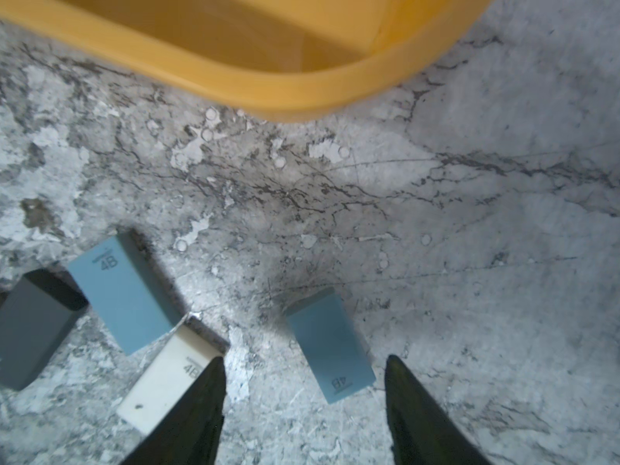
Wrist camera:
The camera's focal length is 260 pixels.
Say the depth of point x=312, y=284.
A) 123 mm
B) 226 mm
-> A
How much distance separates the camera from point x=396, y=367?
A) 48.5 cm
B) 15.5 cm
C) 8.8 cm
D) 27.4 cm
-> C
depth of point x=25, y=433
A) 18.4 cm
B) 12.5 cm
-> B
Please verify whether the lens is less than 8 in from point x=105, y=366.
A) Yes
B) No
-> A
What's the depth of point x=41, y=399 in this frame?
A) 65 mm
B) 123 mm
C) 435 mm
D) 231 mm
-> B
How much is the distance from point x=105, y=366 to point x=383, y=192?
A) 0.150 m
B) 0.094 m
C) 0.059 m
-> A
